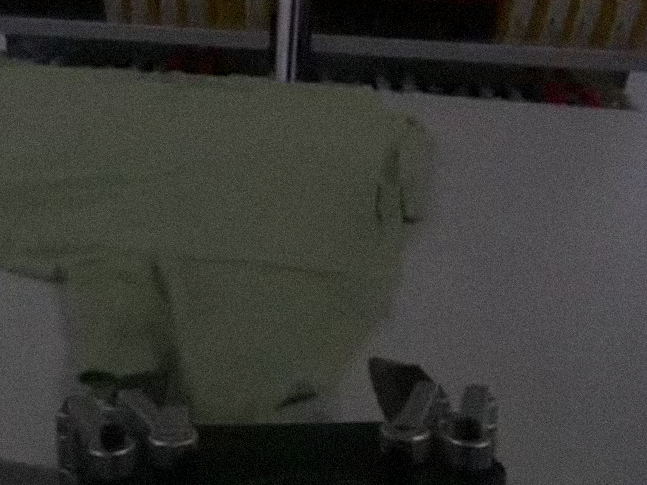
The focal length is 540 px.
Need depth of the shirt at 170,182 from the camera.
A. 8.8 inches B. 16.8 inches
B. 16.8 inches

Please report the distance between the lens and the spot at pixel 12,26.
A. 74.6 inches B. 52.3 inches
B. 52.3 inches

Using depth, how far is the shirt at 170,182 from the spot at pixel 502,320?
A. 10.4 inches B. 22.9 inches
A. 10.4 inches

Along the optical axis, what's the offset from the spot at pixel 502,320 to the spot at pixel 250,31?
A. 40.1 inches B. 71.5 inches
A. 40.1 inches

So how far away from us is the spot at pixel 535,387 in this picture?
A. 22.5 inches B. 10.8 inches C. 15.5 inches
B. 10.8 inches

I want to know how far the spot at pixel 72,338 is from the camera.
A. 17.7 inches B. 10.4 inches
B. 10.4 inches

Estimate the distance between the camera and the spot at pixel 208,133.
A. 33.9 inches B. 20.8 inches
B. 20.8 inches

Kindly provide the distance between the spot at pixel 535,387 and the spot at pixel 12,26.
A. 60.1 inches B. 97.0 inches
A. 60.1 inches

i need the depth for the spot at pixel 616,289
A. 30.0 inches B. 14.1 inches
B. 14.1 inches

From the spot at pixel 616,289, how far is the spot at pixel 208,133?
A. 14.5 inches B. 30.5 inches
A. 14.5 inches

